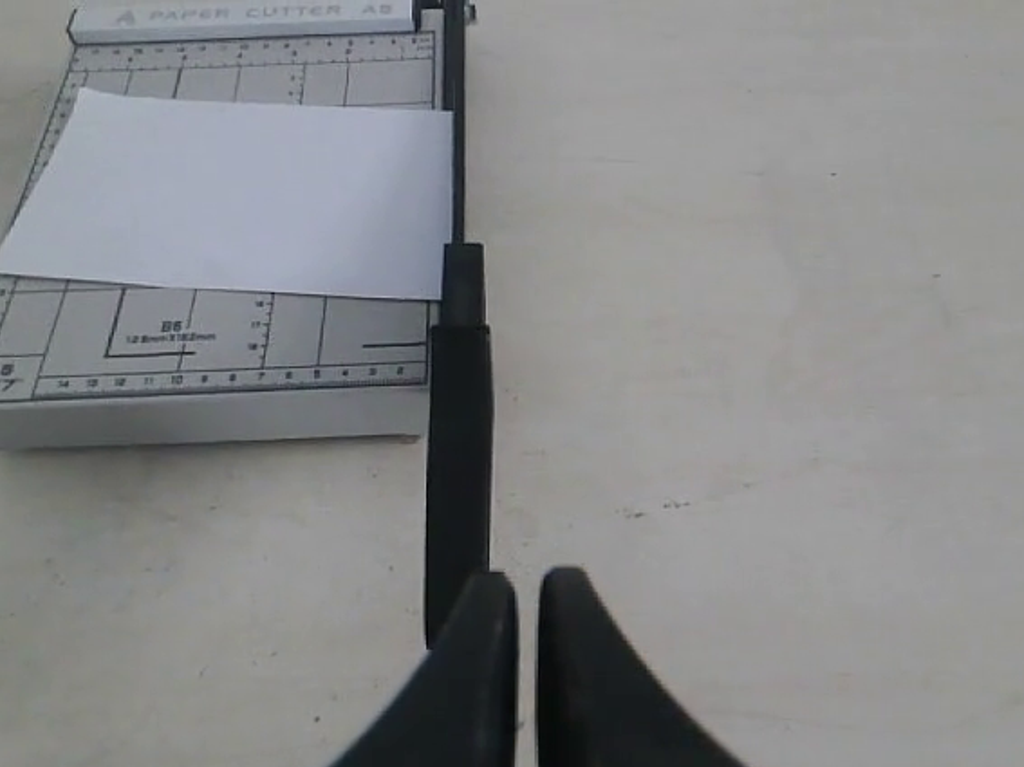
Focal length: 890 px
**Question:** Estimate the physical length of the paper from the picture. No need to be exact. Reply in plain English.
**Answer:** Looks like 18 cm.

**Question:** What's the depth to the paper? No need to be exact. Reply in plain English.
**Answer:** I'd say 37 cm.

